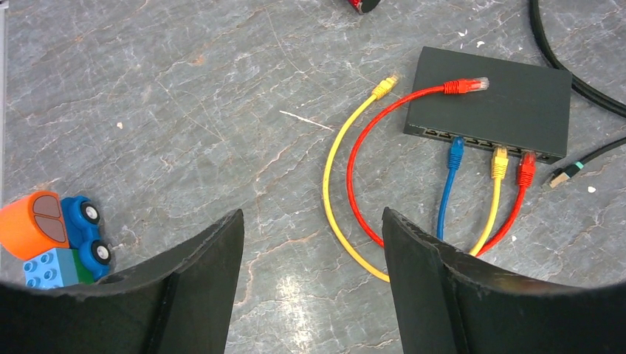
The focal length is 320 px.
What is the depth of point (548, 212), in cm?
32.4
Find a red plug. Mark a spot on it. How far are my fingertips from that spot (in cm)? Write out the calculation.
Where the fingertips would meet: at (313, 217), depth ≈ 14.9 cm
Red plug: at (463, 85), depth ≈ 32.7 cm
Forward = object depth − fingertip depth = 32.7 − 14.9 = 17.8 cm
Right of the fingertips ≈ 15.2 cm
Down from the fingertips ≈ -11.4 cm
Total distance = √(forward² + right² + down²) = √(17.8² + 15.2² + (-11.4)²) = 26.0 cm
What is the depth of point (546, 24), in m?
0.384
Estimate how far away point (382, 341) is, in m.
0.303
